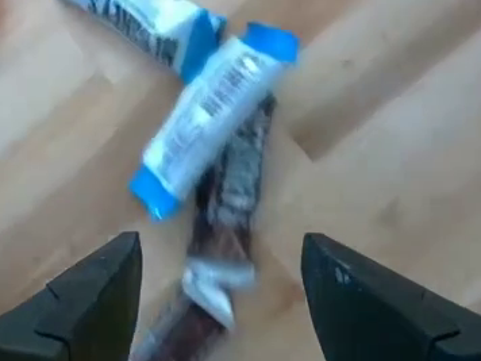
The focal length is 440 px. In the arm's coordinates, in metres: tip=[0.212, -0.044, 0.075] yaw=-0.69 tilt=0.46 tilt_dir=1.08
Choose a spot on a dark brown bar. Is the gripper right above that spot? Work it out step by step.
Dark brown bar: at (224, 210)
Where the gripper would land: (229, 241)
Gap right in the picture ≈ -0.002 m
Gap up in the picture ≈ 0.014 m
Picture right, in the arm's axes = (cos(yaw), sin(yaw)) = (cos(-0.69), sin(-0.69)) = (0.771, -0.637)
Picture up, in the arm's axes = (-sin(yaw), cos(yaw)) = (0.637, 0.771)
Move = gap right * picture right + gap up * picture up = -0.002 * (0.771, -0.637) + 0.014 * (0.637, 0.771) = (0.007, 0.012) m
New position = tip + move = (0.212, -0.044) + (0.007, 0.012) = (0.219, -0.032) m
Length of the move = sqrt(0.007^2 + 0.012^2) = 0.014 m
Lined up (within 0.02 m)? 0.014 < 0.02, so yes
